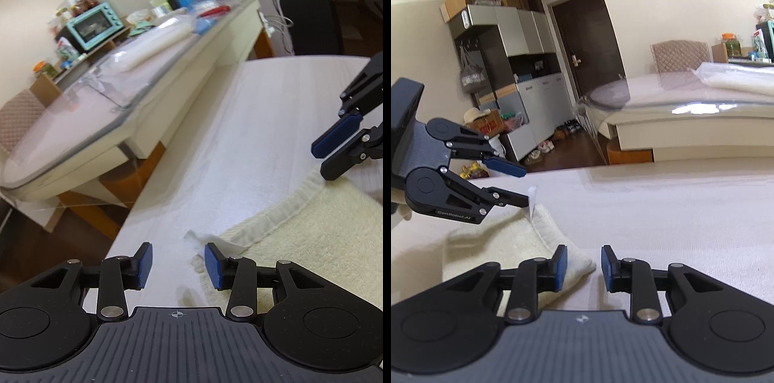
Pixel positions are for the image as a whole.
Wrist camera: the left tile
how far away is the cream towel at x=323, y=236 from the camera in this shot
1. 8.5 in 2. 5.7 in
2
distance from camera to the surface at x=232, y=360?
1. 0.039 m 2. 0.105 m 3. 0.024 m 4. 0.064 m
1
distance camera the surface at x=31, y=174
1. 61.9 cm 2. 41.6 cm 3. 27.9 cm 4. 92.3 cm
3
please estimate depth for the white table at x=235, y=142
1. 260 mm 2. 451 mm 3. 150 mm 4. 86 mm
1
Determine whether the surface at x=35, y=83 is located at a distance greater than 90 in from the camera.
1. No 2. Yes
1
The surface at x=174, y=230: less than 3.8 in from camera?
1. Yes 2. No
2
